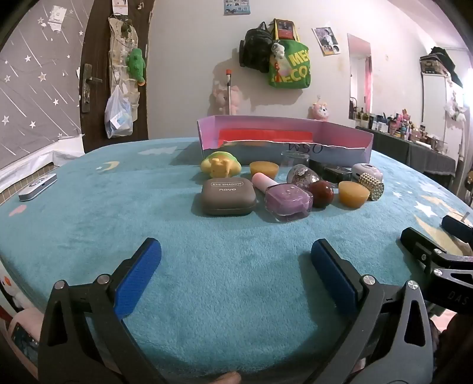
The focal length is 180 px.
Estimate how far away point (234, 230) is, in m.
0.136
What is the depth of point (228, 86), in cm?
115.2
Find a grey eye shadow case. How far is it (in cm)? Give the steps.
Position in the image: (229, 196)
Edge pixels: (200, 197), (255, 195)
Apparent span = sqrt((255 - 200)^2 + (197 - 195)^2) = 55 px
True span: about 4.6 cm
Depth = focal length * true span / apparent span = 180 * 4.6 / 55 = 15.1 cm
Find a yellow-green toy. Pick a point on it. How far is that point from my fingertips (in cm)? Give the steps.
Where the fingertips would meet: pixel (234, 236), depth: about 13.1 cm
Yellow-green toy: pixel (219, 164), depth: about 20.2 cm
Forward = object depth - fingertip depth = 20.2 - 13.1 = 7.1 cm
Right of the fingertips: about -1.7 cm
Down from the fingertips: about -6.1 cm
Straight-line distance = sqrt(forward^2 + right^2 + down^2) = sqrt(7.1^2 + (-1.7)^2 + (-6.1)^2) = 9.5 cm
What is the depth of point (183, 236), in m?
0.128
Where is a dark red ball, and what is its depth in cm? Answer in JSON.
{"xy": [322, 191], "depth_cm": 15.5}
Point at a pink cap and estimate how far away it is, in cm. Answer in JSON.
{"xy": [260, 180], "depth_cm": 19.1}
